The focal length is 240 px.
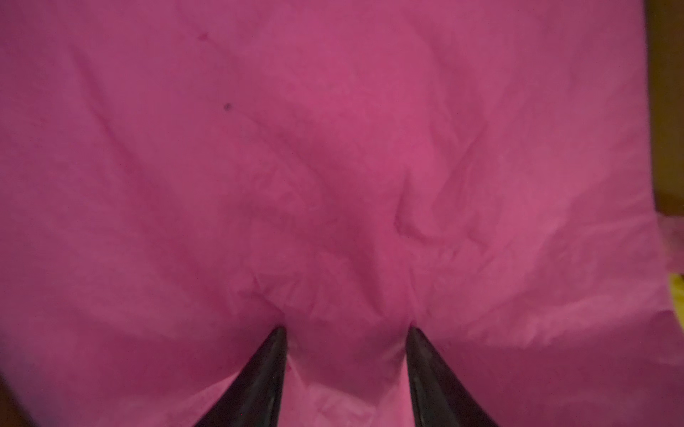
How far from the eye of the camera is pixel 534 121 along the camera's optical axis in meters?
0.067

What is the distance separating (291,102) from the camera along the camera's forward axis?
0.067m

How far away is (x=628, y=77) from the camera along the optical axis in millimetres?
63

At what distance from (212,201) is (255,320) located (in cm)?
3.7

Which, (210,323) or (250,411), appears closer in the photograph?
(250,411)

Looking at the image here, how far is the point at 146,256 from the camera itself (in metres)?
0.072

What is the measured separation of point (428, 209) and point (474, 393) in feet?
0.204

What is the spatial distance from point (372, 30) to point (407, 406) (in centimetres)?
11.3

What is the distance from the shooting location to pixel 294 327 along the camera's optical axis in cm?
7.7

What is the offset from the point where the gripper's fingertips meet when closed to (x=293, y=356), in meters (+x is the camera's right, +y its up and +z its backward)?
(-0.017, 0.003, 0.014)

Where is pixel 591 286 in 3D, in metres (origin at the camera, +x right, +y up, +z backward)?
(0.075, -0.023, -0.073)

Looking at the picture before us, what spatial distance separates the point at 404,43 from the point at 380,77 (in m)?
0.010

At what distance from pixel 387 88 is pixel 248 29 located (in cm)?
3.9

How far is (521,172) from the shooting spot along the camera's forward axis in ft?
0.226

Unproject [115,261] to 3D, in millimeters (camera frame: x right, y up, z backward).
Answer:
(-68, -16, -71)

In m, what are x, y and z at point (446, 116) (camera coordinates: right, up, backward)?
(0.029, 0.024, -0.068)

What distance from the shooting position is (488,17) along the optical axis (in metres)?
0.063

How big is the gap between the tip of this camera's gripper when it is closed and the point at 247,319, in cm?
3.9

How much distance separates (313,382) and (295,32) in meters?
0.102

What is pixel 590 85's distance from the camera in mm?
64

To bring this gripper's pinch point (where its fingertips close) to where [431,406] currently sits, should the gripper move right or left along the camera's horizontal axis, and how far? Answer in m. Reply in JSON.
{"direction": "right", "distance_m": 0.023}

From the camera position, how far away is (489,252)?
0.238ft
